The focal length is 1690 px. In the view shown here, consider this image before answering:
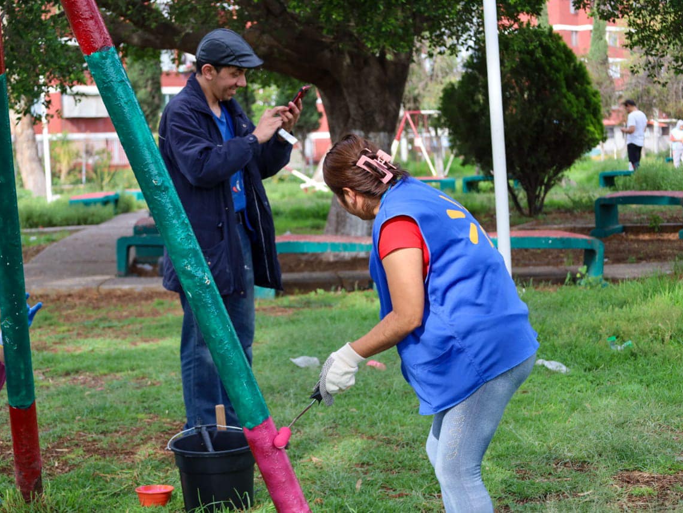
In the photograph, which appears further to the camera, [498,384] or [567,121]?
[567,121]

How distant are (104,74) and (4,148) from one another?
1.14 m

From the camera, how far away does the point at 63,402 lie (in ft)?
31.1

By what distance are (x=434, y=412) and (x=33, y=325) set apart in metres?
9.82

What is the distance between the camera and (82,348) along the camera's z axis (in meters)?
12.3

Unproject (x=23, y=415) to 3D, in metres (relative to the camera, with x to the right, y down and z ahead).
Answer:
(-1.20, 0.60, 6.37)

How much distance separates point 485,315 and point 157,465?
10.4 ft

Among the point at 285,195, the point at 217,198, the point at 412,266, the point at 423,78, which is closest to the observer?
the point at 412,266

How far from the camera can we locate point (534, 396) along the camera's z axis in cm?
866

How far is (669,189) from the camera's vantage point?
77.2 ft

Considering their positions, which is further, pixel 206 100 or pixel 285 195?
pixel 285 195

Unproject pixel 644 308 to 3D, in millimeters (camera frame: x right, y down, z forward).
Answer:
(1944, 336, 10874)

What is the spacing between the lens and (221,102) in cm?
719

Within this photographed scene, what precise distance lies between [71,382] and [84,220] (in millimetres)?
22608

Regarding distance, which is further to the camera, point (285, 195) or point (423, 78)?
point (423, 78)

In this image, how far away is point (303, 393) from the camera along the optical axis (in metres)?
9.32

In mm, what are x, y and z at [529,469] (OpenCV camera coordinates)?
(765, 866, 6890)

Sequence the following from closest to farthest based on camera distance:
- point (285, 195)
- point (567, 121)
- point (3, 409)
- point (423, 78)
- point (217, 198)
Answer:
point (217, 198), point (3, 409), point (567, 121), point (285, 195), point (423, 78)

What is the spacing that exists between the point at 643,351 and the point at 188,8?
7133mm

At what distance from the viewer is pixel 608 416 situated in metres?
7.82

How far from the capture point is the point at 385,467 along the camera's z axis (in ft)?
23.4

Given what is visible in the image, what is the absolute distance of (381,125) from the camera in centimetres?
1869

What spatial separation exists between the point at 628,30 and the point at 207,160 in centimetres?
1100
